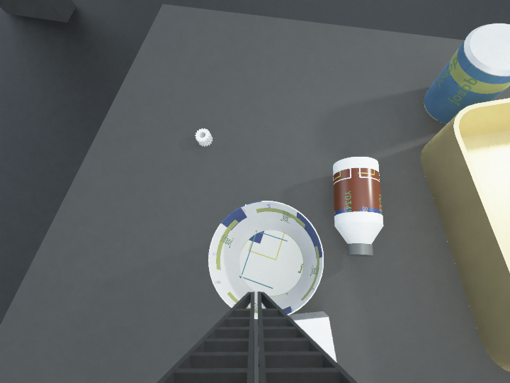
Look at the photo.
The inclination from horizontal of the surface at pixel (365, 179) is 11 degrees.
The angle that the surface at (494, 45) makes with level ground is 0 degrees.
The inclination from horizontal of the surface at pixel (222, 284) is 85 degrees.
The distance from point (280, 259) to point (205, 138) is 21.5 centimetres.
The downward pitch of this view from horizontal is 71 degrees.
